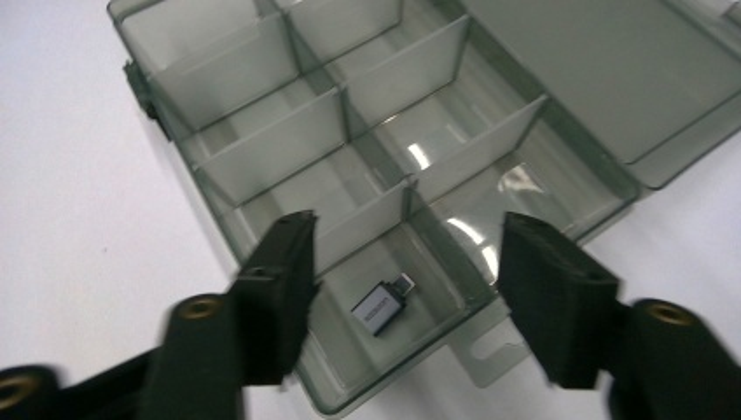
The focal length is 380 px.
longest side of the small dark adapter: 2.6 centimeters
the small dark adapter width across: 1.4 centimeters
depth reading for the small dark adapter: 15.3 centimeters
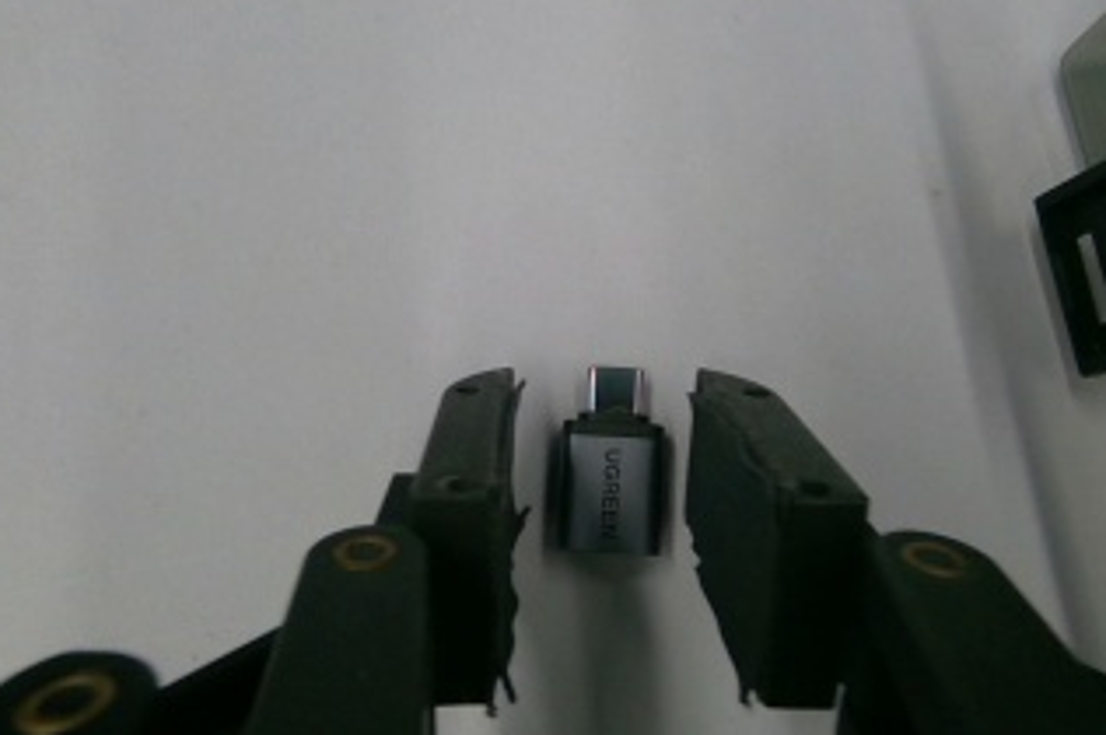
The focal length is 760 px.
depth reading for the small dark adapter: 10.7 centimeters
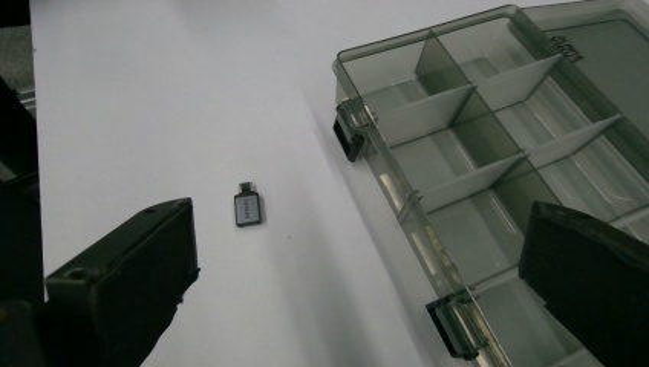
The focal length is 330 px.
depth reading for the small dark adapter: 19.4 centimeters
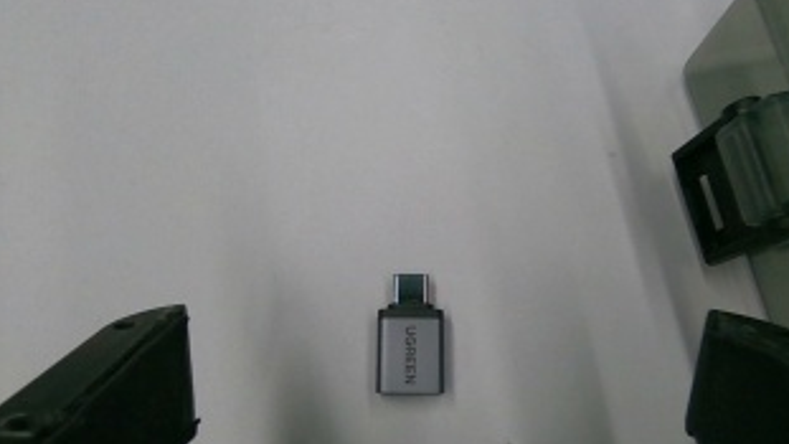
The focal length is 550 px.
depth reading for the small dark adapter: 11.9 centimeters
